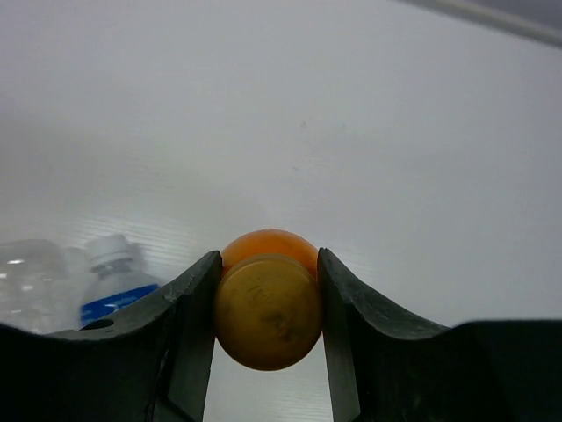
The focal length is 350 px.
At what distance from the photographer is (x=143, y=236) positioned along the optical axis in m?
0.302

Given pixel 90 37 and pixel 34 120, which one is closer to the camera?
pixel 34 120

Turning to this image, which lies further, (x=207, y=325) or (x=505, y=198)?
(x=505, y=198)

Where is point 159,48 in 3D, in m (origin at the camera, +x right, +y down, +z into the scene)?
(-0.121, -0.161, 0.337)

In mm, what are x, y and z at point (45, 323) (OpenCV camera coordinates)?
(-190, 87, 275)

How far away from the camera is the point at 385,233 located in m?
0.352

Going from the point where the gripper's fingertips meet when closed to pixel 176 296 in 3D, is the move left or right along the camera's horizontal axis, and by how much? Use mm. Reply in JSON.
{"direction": "left", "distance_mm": 23}

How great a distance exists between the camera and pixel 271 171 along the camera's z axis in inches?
13.30

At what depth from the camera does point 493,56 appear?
428 millimetres

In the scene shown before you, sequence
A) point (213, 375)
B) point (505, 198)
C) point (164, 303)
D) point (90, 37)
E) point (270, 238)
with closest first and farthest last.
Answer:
point (164, 303) < point (270, 238) < point (213, 375) < point (90, 37) < point (505, 198)

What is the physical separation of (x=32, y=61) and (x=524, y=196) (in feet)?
1.731

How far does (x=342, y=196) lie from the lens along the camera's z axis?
34.9cm

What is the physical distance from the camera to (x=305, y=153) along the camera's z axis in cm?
34.9

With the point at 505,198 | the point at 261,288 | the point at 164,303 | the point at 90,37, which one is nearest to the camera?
the point at 164,303

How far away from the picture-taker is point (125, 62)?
1.074 feet

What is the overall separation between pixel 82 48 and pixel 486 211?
1.461 ft

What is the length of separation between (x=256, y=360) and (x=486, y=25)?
1.662 ft

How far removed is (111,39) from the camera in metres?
0.329

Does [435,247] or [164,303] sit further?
[435,247]

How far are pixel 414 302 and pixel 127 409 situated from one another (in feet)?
1.076

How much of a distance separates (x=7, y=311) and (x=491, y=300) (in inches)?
17.65

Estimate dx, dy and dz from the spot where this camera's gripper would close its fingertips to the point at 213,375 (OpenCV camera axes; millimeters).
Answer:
(-54, 119, 145)

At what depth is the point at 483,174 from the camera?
1.284 feet

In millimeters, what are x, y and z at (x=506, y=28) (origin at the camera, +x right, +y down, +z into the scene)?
(288, -238, 442)

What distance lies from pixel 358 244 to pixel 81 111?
28.7cm

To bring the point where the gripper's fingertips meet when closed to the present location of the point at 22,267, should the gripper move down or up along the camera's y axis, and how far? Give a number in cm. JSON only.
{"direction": "down", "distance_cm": 2.4}

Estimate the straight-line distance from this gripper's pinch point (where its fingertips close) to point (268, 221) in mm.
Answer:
179
